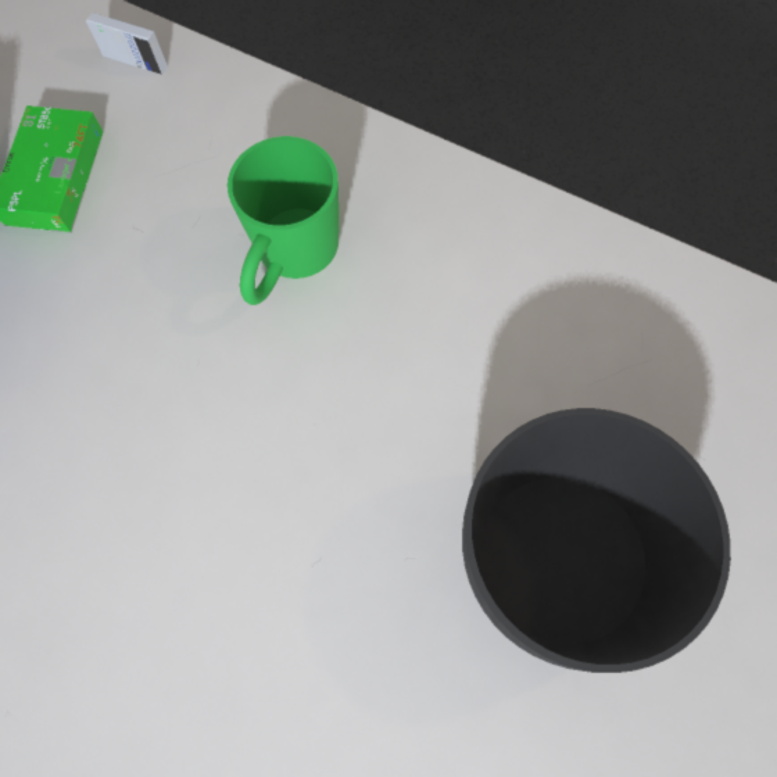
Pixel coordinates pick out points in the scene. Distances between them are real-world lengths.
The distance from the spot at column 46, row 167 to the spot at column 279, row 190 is 178 millimeters.
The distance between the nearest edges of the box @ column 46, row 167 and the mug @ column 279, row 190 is 139 millimeters.
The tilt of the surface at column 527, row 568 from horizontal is 0°.
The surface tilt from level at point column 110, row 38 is 90°.
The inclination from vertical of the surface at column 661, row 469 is 4°.
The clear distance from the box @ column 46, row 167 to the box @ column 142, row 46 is 68 millimeters.
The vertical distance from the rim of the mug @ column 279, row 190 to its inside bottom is 73 millimeters.
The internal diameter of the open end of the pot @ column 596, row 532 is 130 millimeters.
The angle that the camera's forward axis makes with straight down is 20°.
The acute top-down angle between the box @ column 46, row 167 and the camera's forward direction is 11°.
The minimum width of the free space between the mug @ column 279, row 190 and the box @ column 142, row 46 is 164 millimeters.
